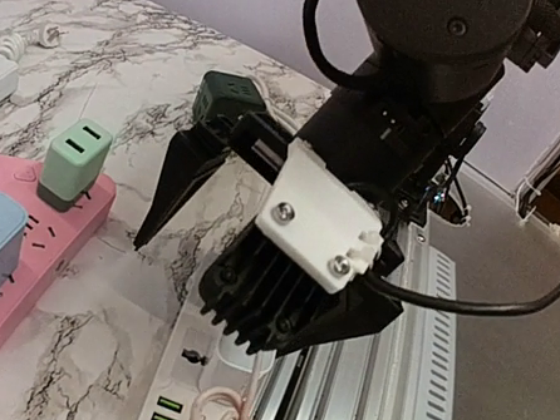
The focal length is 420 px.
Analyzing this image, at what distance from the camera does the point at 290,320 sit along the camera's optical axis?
0.416 feet

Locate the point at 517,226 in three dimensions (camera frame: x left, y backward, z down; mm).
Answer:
(-393, -627, 22)

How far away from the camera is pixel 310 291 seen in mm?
133

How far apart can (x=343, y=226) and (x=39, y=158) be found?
280mm

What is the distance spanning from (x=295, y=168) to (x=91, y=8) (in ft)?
2.005

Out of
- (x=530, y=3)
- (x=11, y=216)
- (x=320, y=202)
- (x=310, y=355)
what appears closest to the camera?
(x=530, y=3)

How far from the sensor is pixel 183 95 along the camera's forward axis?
476mm

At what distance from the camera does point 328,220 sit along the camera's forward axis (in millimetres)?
146

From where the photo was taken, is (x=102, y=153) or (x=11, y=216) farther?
(x=102, y=153)

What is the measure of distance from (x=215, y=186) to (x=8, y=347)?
0.743 ft

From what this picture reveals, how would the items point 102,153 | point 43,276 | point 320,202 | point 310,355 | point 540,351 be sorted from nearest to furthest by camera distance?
point 320,202
point 43,276
point 102,153
point 310,355
point 540,351

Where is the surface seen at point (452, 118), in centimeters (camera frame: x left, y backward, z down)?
(-8.4, -19.2, -4.5)

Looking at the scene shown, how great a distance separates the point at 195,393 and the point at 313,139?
0.459 feet

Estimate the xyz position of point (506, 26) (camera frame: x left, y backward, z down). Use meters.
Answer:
(-0.070, -0.110, -0.057)

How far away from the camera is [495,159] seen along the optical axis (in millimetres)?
699

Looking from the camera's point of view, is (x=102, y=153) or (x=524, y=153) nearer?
(x=102, y=153)

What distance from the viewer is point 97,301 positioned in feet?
0.808

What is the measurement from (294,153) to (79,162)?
13.1 cm

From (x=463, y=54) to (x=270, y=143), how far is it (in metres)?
0.097

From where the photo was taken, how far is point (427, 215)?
0.503m

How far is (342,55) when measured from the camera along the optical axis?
68.9 cm

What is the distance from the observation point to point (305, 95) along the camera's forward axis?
621mm

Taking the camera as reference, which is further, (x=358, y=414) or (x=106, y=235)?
(x=106, y=235)
